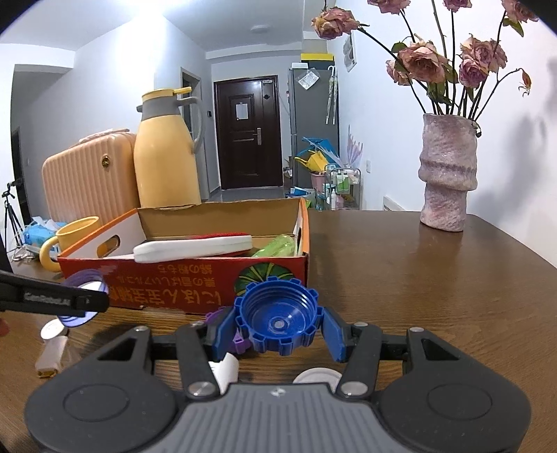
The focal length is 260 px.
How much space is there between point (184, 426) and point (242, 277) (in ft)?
0.645

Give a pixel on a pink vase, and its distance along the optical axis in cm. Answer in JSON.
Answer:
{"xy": [445, 181], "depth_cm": 41.5}

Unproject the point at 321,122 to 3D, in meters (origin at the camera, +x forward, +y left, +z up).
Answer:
(2.688, -0.486, 1.473)

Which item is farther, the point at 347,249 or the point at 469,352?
the point at 347,249

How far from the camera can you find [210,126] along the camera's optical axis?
411.7cm

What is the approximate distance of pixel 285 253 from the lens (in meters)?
0.350

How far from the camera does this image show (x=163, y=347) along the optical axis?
0.086 meters

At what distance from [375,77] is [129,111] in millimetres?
2499

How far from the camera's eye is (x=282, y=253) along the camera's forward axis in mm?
347

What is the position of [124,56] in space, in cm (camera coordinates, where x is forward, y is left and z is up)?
(192.0, 178.1, 223.3)

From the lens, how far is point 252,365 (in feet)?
0.667

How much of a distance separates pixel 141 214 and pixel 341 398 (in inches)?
20.02

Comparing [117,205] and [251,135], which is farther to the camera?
[251,135]

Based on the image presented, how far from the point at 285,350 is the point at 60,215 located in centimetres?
69.4

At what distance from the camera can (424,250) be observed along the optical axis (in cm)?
38.8

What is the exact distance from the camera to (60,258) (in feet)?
0.824

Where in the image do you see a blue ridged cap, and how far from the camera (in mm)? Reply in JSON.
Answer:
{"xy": [276, 319], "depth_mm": 147}

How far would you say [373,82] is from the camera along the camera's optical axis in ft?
4.457
